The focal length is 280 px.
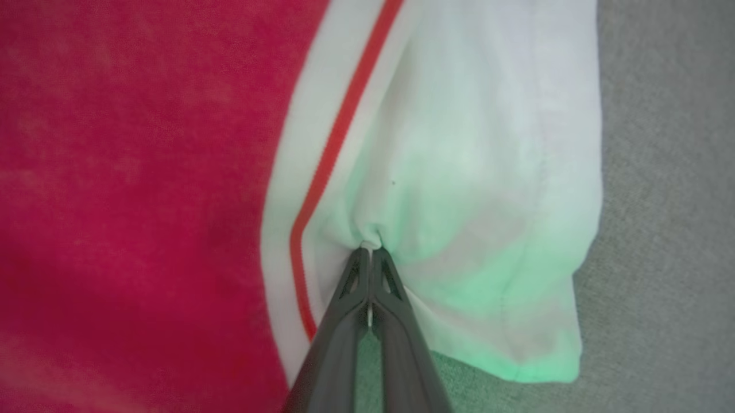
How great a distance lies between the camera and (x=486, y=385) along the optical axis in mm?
110

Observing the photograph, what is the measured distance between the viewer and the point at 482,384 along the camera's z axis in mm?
109

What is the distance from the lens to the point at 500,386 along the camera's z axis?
111 mm

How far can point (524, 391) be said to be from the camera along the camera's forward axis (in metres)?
0.11
